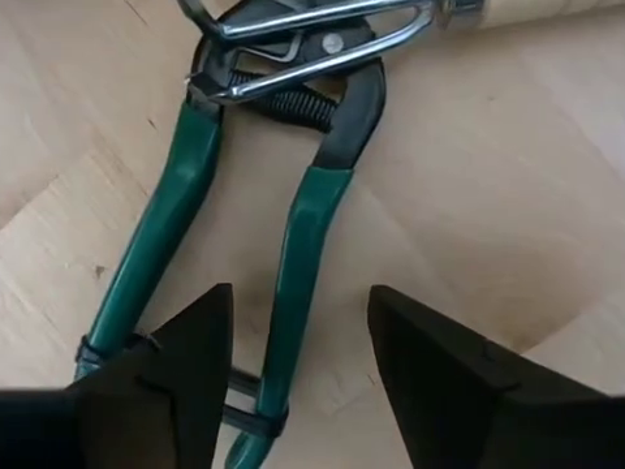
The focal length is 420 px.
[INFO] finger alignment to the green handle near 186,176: left 3.0 centimeters; up 3.3 centimeters
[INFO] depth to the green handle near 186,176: 10.0 centimeters
